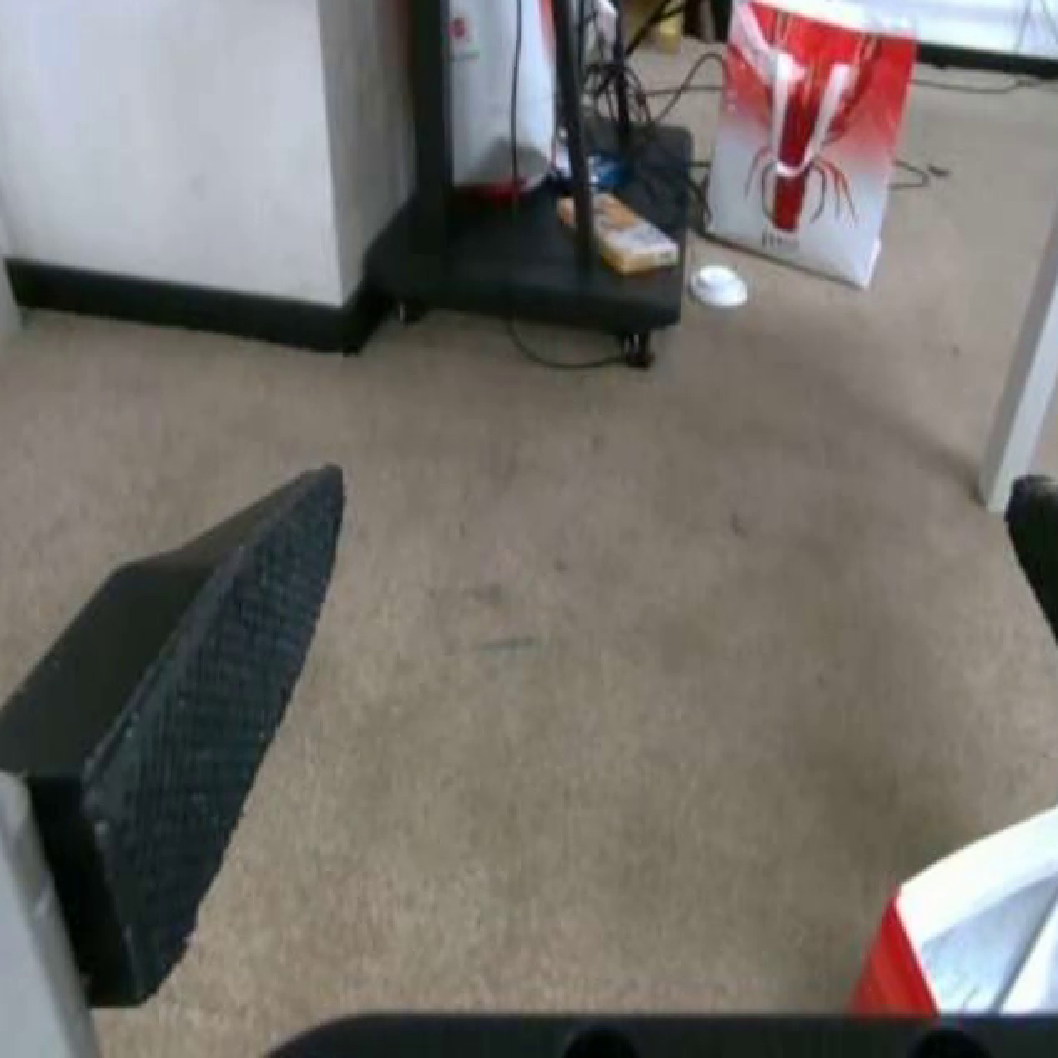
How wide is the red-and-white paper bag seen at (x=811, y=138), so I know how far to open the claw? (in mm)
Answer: 283 millimetres
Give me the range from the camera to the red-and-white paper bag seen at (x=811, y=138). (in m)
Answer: 1.272 metres
